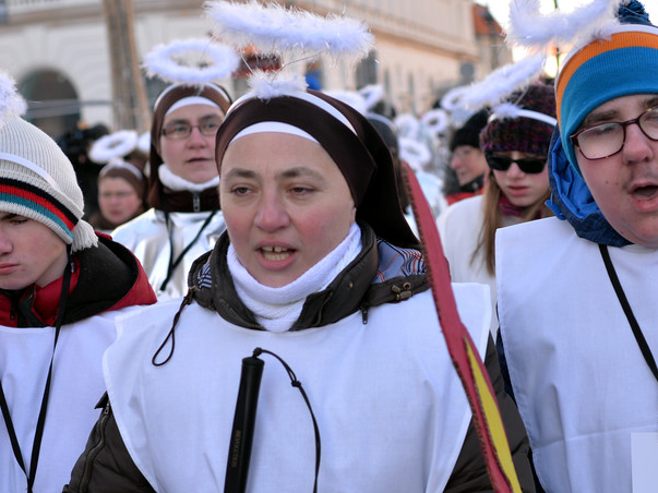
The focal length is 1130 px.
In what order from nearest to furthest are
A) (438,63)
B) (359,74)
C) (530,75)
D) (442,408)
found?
1. (442,408)
2. (530,75)
3. (359,74)
4. (438,63)

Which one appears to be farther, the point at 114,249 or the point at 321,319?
the point at 114,249

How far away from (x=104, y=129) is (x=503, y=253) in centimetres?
774

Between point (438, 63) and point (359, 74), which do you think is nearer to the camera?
point (359, 74)

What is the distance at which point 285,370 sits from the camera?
82.0 inches

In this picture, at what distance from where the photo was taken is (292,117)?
6.93ft

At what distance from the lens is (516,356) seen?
7.46 feet

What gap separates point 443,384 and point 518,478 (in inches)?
9.0

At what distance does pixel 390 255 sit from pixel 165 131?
2.77 meters

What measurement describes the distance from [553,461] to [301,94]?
2.87 feet

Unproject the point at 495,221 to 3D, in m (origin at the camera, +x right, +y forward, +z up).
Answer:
(0.66, 4.47, 0.10)

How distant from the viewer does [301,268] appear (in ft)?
6.95

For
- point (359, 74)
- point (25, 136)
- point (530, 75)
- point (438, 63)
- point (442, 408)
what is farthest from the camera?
point (438, 63)

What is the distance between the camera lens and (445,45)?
61177 mm

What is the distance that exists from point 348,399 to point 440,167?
9.56m

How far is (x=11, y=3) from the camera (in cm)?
3294

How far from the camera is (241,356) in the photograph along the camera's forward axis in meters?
2.12

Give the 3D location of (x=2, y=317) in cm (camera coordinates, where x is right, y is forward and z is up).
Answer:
(-83, 290, -18)

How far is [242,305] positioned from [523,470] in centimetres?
60

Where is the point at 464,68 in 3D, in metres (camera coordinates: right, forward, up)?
(2.92, 24.35, 3.84)

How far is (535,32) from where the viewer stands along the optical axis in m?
2.21

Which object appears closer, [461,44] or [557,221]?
[557,221]

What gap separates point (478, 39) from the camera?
243 feet
